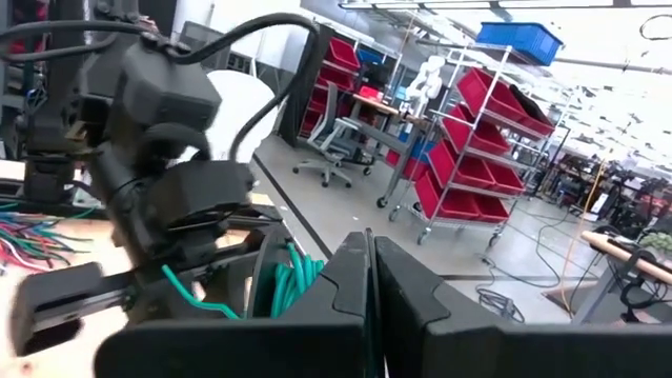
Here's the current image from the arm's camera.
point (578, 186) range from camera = 523.1 cm.
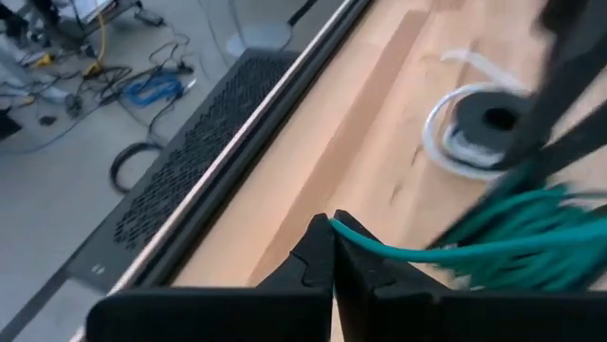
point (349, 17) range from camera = 38.0 cm.
